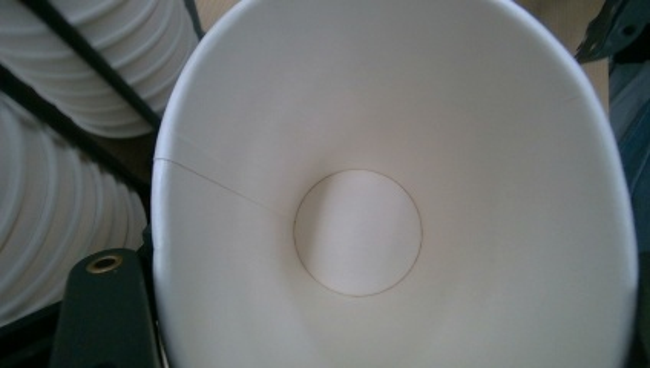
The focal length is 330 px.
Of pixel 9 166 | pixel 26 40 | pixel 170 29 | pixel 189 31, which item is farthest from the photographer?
pixel 189 31

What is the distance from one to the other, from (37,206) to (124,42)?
76 millimetres

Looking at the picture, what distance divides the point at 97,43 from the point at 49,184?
60 millimetres

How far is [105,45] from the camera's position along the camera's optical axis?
134 millimetres

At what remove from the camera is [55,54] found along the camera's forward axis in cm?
12.8

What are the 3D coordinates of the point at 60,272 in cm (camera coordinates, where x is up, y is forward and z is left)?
(-3.3, 12.4, 9.9)

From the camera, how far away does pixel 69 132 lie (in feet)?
0.407

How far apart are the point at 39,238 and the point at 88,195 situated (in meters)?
0.028

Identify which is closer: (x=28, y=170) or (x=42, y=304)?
(x=28, y=170)

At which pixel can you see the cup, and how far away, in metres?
(384, 190), 0.143 metres

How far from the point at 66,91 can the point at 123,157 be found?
5.0 centimetres

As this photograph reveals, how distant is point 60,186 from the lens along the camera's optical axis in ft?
0.384

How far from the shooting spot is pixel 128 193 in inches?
6.57

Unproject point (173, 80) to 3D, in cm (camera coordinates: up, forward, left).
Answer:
(5.6, 17.8, 8.1)

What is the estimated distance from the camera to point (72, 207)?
0.122 metres

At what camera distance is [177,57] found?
17.3cm

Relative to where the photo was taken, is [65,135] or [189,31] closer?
[65,135]

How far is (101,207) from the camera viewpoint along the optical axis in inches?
5.51
